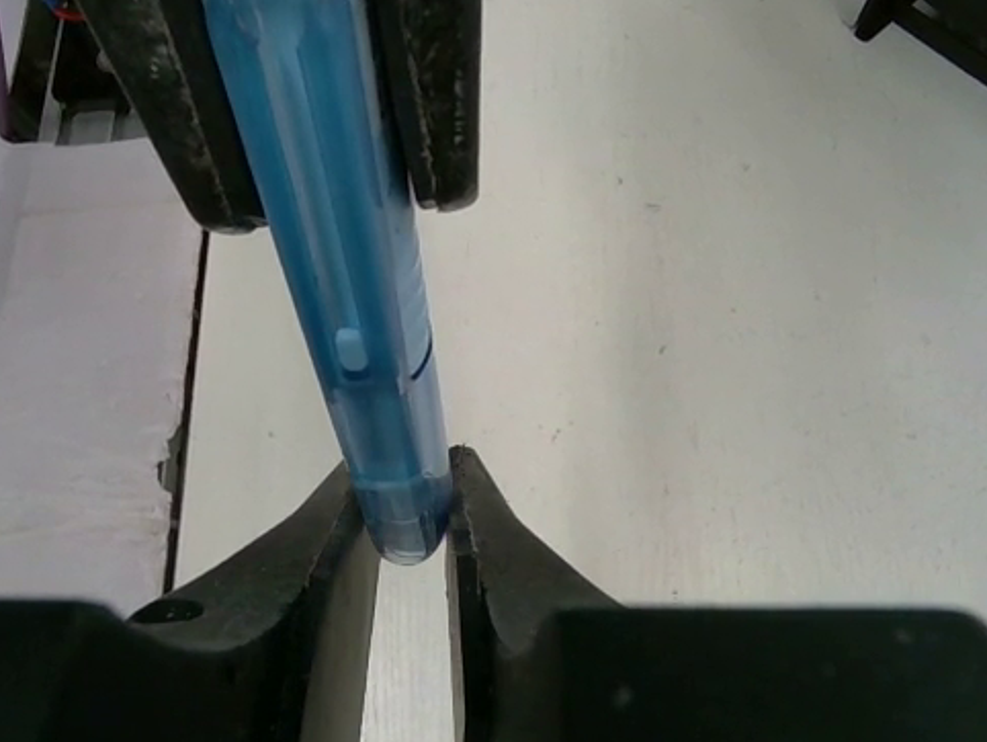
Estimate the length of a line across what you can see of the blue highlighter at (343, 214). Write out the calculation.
True span ≈ 1.3 cm
Endpoints: (270, 228), (409, 203)
Span in the image = sqrt((409 - 270)^2 + (228 - 203)^2) = 141 px
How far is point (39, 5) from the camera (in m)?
0.437
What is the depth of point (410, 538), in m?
0.109
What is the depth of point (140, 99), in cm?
6.7
